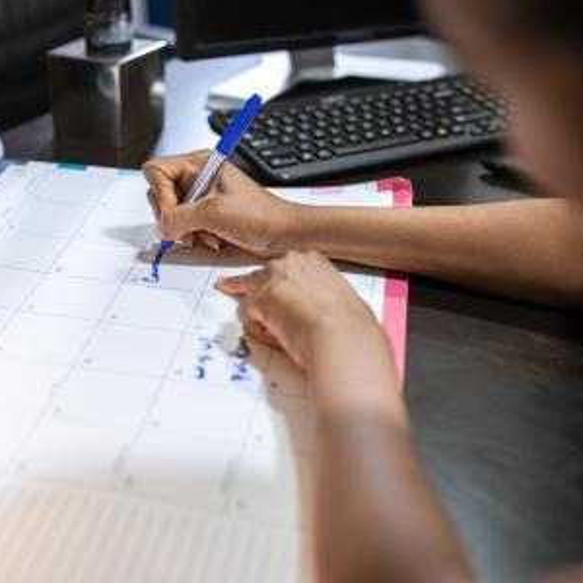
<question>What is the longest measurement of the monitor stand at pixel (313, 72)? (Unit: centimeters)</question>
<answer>25.9</answer>
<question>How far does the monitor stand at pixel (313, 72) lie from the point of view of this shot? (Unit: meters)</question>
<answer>1.551</answer>
